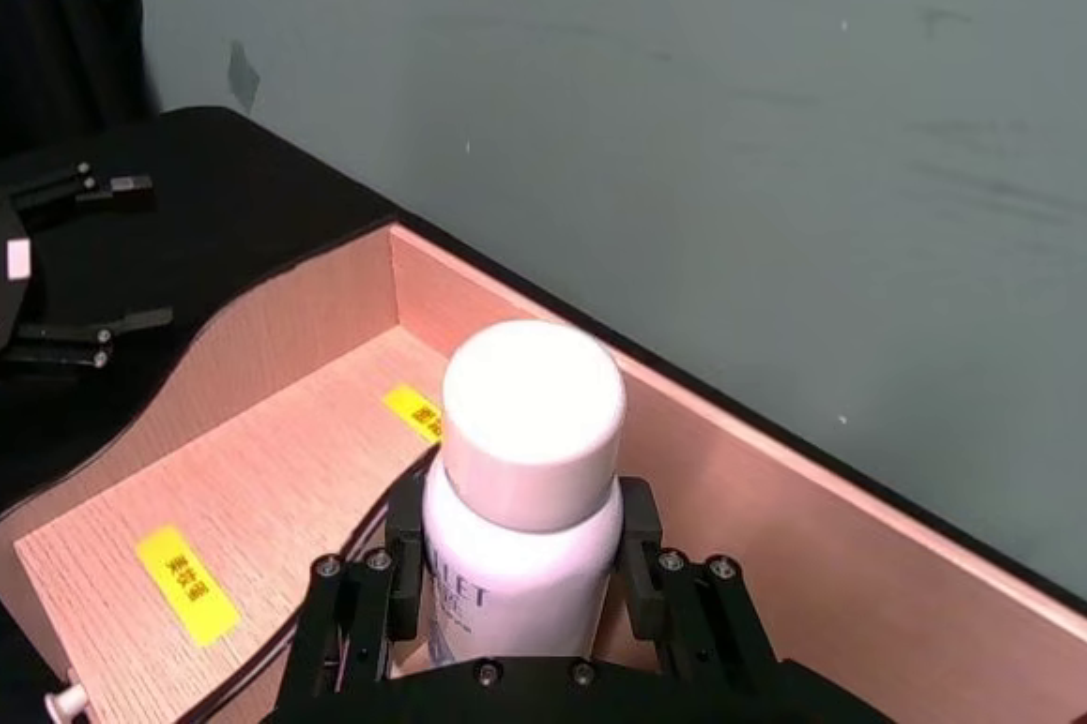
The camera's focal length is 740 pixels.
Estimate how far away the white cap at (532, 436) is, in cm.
13.5
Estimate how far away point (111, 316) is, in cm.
49.6
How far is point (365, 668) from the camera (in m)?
0.12
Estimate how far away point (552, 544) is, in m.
0.13
